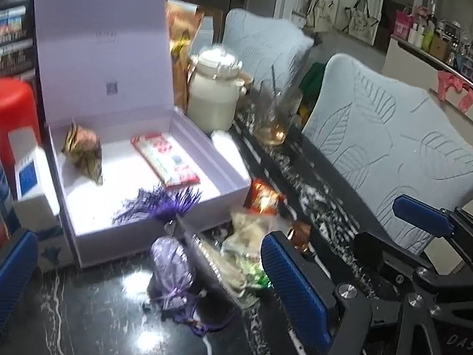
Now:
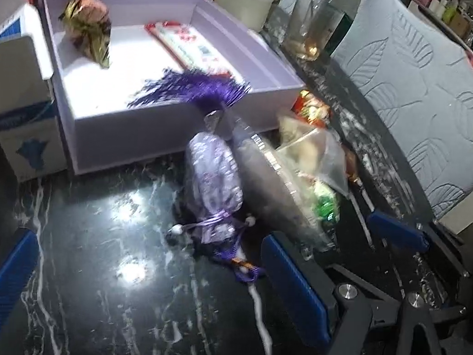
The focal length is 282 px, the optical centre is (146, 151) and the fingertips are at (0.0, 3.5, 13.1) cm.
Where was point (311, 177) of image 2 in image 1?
[257, 256]
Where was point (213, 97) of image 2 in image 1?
[169, 211]
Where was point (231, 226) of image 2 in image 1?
[184, 298]
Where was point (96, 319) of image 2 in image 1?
out of view
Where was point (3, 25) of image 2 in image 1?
[22, 163]
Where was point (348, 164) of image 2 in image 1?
[298, 237]
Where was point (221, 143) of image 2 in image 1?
[175, 243]
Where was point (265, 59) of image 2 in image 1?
[223, 164]
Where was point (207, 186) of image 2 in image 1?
[163, 273]
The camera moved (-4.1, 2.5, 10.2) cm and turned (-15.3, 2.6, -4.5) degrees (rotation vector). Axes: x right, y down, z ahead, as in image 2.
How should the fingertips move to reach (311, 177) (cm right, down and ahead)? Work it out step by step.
Match in image 1: (257, 256)
Lens distortion: too large to triangulate
Estimated depth ≈ 22.3 cm
Right of the camera ≈ 14.9 cm
Down from the camera ≈ 2.4 cm
Offset = (right, down, depth) − fingertips = (14.9, 2.4, 22.3) − (0.0, 3.5, 13.1) = (14.9, -1.1, 9.2) cm
Between the fingers? no
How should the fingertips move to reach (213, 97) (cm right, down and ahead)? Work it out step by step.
Match in image 1: (169, 211)
Lens distortion: small
Without the rotation = (169, 211) rotated by (15.3, -2.6, 4.5) degrees = (154, 136)
Disparity in x = 154 − 213 = -59 px
Pixels from centre = 154 − 146 = 8 px
Depth = (focal length × move right − pixels from centre × move ahead) / disparity = (282 × (-4.1) − 8 × 10.2) / (-59) = (-1156.2 − 81.6) / (-59) = -1237.8 / (-59) = 21.0 cm
Right of the camera = (x − centre x) × depth / focal length = (213 − 146) × 21.0 / 282 = 5.0 cm
Down from the camera = (y − centre y) × depth / focal length = (97 − 151) × 21.0 / 282 = -4.0 cm
Offset = (right, down, depth) − fingertips = (5.0, -4.0, 21.0) − (0.0, 3.5, 13.1) = (5.0, -7.5, 7.9) cm
Between the fingers? no
